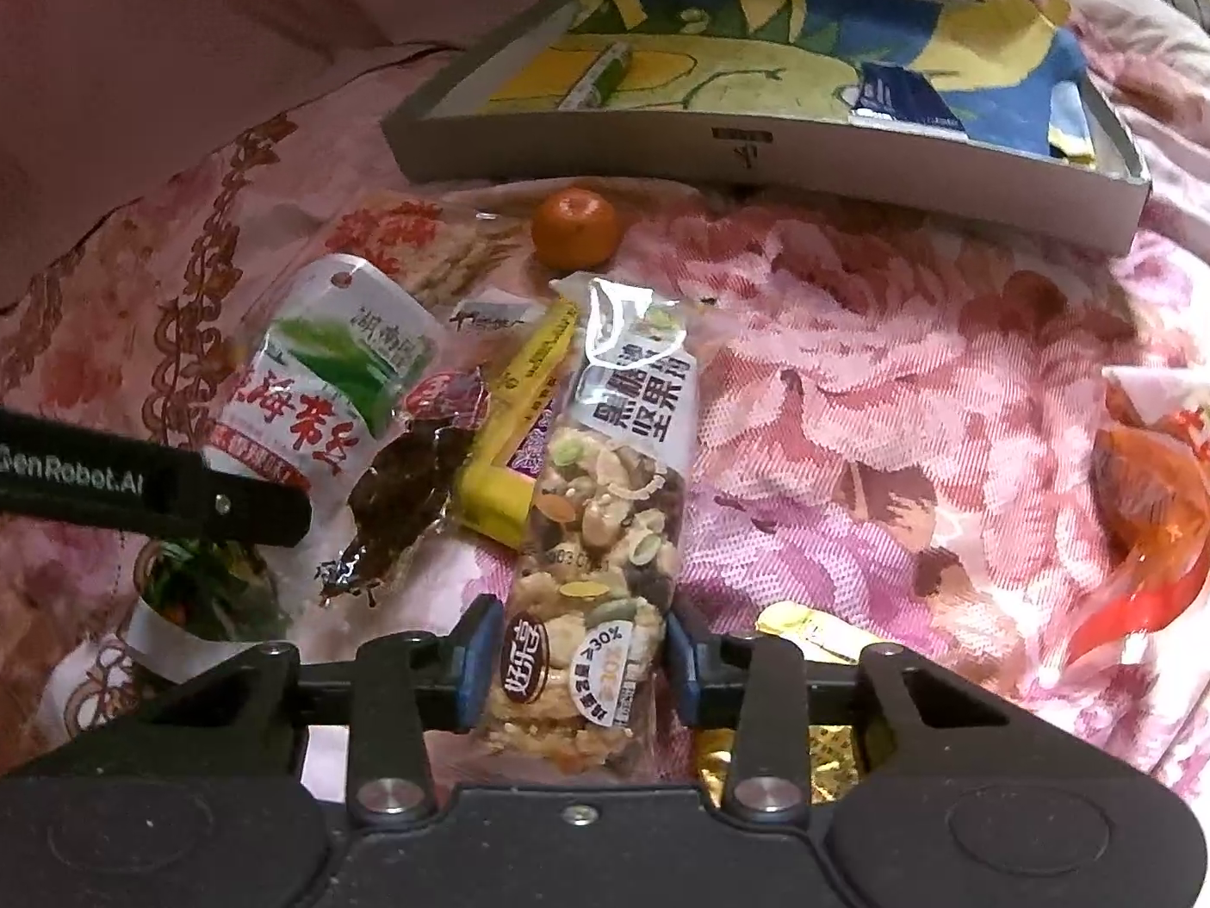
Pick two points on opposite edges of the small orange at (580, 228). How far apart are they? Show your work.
True size: about 3.7 cm
Edges: (531, 236), (625, 222)
Apparent size = sqrt((625 - 531)^2 + (236 - 222)^2) = 95 px
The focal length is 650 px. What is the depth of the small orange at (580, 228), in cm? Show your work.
Depth = focal length * true size / apparent size = 650 * 3.7 / 95 = 25.3 cm
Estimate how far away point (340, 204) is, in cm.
30.0
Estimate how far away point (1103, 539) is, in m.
0.152
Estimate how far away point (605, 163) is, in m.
0.258
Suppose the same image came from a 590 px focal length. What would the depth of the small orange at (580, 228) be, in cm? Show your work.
Depth = focal length * true size / apparent size = 590 * 3.7 / 95 = 23.0 cm
